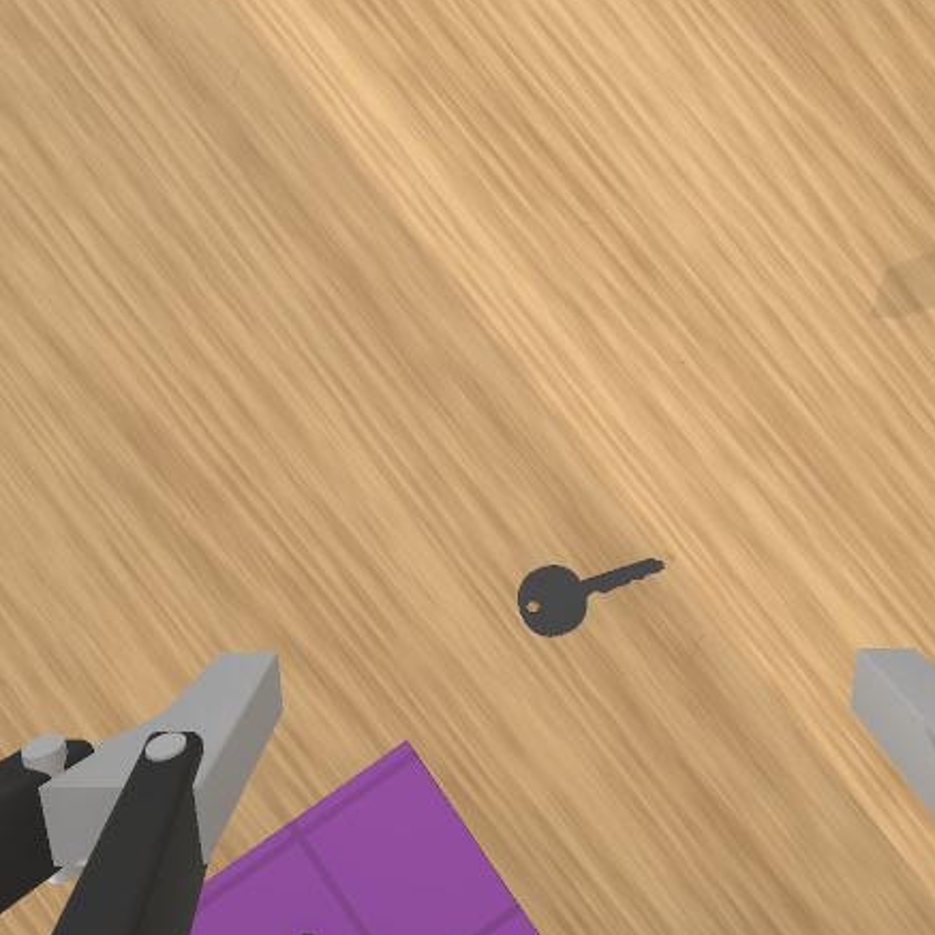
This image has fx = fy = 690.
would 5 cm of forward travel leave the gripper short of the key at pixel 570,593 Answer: Yes
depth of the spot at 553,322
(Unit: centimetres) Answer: 22.5
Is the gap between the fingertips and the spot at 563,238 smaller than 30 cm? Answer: Yes
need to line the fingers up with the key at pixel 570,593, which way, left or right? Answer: right
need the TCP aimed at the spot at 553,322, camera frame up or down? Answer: up
